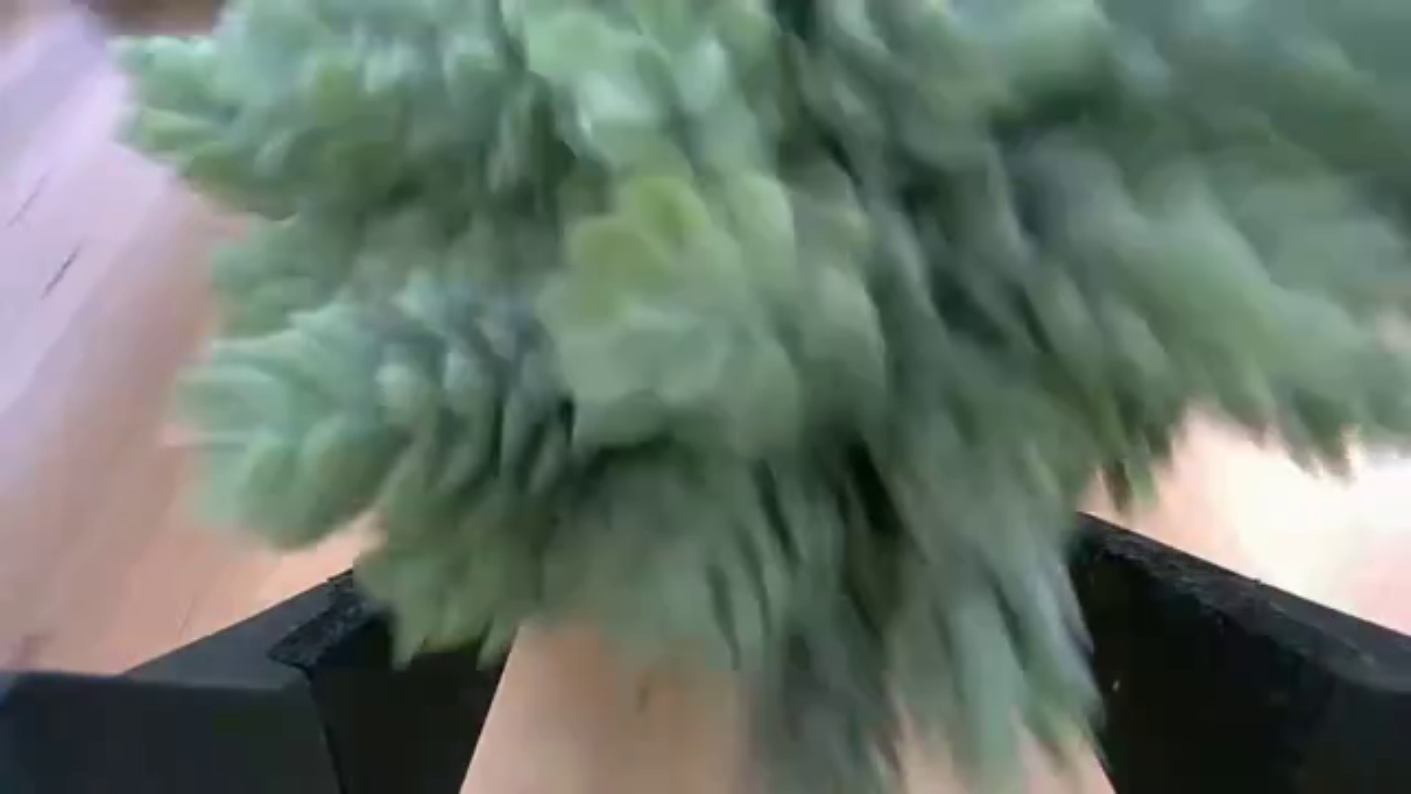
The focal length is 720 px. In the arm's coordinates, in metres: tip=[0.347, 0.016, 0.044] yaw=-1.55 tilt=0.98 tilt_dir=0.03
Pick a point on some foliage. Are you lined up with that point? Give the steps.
Foliage: at (728, 331)
Where the gripper would land if lowered straight down: (777, 528)
Error right in the picture ≈ -0.007 m
Error up in the picture ≈ -0.008 m (measured parallel to the ground, though from here the point appears above the landing spot)
Picture right, in the arm's axes = (cos(yaw), sin(yaw)) = (cos(-1.55), sin(-1.55)) = (0.021, -1.000)
Picture up, in the arm's axes = (-sin(yaw), cos(yaw)) = (1.000, 0.021)
Move = error right × picture right + error up × picture up = -0.007 × (0.021, -1.000) + (-0.008) × (1.000, 0.021) = (-0.008, 0.007) m
New position = tip + move = (0.347, 0.016) + (-0.008, 0.007) = (0.339, 0.023) m
Length of the move = √((-0.008)² + 0.007²) = 0.011 m
Lined up (within 0.02 m)? 0.011 < 0.02, so yes
